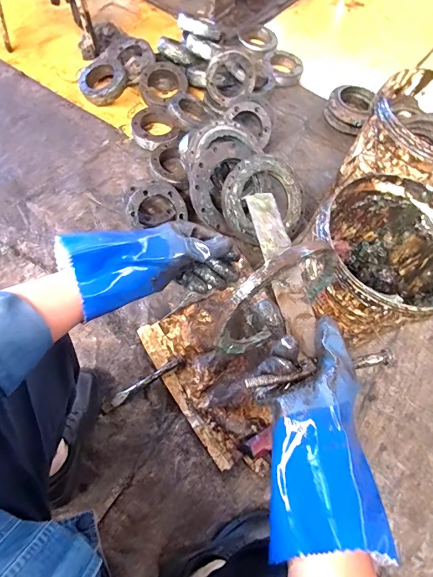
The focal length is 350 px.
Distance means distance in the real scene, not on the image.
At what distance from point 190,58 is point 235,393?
1.085 m

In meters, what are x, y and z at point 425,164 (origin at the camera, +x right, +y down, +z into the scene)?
(0.466, -0.276, 0.778)

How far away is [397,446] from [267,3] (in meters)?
1.630

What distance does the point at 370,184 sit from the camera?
2.353 ft

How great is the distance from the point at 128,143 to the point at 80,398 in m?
0.790

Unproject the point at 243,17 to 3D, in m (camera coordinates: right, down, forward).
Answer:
(0.104, -1.051, 1.354)

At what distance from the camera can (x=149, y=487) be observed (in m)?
0.709

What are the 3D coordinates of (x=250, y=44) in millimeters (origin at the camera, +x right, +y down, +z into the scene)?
(126, -901, 1289)

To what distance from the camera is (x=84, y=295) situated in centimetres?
38.2

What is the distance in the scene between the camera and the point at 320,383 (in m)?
0.324

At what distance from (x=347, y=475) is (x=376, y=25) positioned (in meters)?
1.780

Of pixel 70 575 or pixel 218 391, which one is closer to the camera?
pixel 70 575

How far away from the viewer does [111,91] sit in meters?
1.125

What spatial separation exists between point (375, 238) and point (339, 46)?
3.435ft

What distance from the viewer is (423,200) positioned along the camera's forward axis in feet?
2.360

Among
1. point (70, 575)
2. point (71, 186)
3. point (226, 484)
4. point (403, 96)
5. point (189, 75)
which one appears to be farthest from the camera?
point (189, 75)

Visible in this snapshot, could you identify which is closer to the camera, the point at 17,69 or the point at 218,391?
the point at 218,391

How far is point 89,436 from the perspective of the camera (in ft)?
2.428

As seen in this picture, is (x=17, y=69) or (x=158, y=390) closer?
(x=158, y=390)

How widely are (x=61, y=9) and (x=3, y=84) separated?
0.377m

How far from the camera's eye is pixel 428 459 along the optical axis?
2.511ft

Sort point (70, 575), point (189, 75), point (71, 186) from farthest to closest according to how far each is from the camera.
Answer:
1. point (189, 75)
2. point (71, 186)
3. point (70, 575)

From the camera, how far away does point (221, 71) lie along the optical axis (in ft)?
3.701
